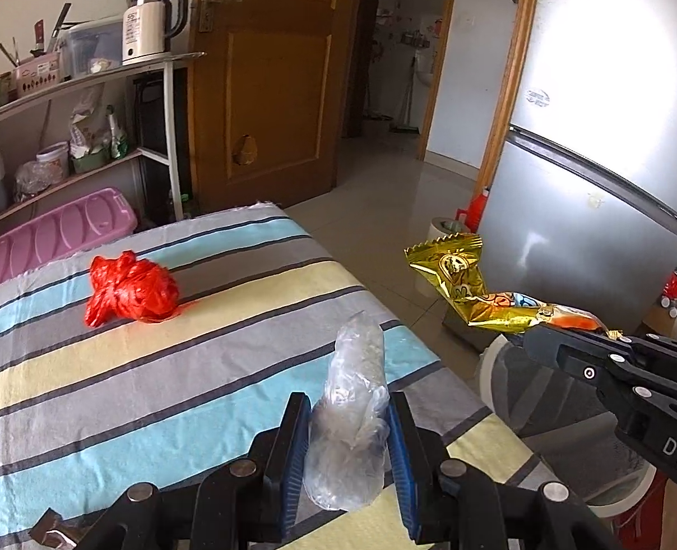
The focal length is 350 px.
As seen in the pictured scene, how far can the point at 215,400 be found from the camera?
20.0cm

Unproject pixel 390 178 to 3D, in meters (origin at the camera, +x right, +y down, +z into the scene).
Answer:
(0.319, -0.602, 2.063)

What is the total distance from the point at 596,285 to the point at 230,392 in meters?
0.756

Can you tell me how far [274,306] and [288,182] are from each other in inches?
51.06

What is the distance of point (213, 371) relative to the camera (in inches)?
8.56

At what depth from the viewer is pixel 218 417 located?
0.189 m

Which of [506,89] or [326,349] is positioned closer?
[326,349]

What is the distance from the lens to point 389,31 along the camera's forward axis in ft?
8.892

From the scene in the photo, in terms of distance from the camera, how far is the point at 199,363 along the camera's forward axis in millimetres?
222

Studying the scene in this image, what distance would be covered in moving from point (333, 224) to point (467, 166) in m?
1.412

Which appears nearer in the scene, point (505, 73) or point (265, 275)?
point (265, 275)

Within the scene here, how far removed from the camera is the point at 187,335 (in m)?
0.242

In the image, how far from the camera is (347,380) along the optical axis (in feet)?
0.357

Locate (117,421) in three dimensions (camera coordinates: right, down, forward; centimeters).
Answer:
(-14.4, 9.0, 17.4)

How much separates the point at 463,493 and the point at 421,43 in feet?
12.800

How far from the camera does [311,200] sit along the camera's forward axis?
164.5 cm

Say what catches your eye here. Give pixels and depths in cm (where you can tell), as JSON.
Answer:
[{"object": "crumpled red plastic bag", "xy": [129, 290], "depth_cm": 21.6}, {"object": "crumpled clear plastic bag", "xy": [353, 402]}, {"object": "striped table", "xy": [74, 402], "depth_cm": 17.6}, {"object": "silver fridge", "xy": [611, 145], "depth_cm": 48.6}, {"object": "small brown scrap", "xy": [51, 537]}]

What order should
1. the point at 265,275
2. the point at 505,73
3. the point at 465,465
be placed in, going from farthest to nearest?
the point at 505,73 > the point at 265,275 > the point at 465,465
